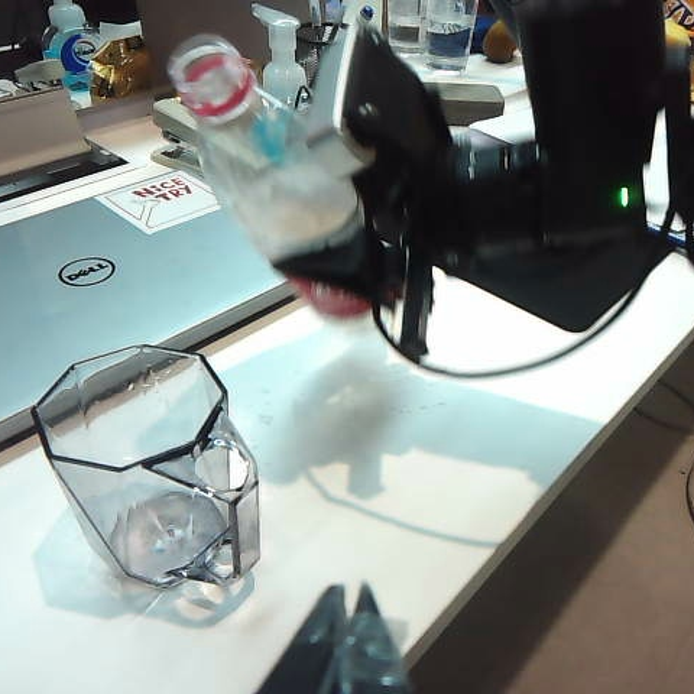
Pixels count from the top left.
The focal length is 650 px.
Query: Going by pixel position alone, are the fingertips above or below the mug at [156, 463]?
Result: below
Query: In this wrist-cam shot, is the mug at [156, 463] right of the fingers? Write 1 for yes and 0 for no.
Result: 0
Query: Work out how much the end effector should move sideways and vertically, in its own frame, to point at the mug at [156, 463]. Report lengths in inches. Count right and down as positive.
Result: -4, 4
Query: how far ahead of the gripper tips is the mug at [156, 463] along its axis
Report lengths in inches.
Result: 6
